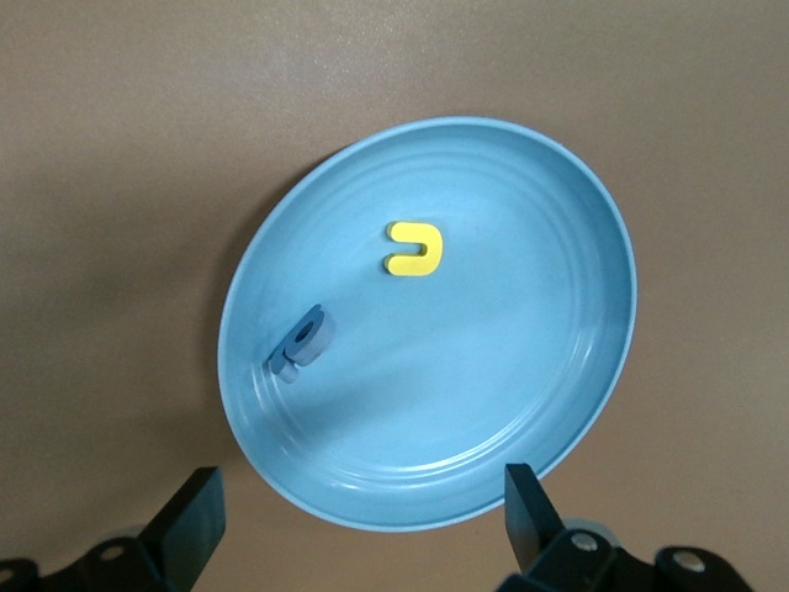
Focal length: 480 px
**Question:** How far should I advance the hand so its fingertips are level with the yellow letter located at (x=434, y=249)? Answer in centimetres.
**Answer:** Roughly 5.5cm.

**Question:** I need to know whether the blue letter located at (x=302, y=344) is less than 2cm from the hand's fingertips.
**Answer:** No

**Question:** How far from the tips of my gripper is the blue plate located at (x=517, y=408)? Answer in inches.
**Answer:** My estimate: 4.7in.

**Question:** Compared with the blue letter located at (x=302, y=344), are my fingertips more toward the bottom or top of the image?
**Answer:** The fingertips are nearer the bottom of the image than the blue letter located at (x=302, y=344).

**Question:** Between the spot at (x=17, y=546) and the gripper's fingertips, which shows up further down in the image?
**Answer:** In the image, the spot at (x=17, y=546) appears further down.

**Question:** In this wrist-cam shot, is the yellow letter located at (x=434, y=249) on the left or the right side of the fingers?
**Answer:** Right, that's it.

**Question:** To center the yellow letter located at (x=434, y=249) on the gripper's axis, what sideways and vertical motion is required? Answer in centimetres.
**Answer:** It's 2.8cm to the right and 7.5cm up.

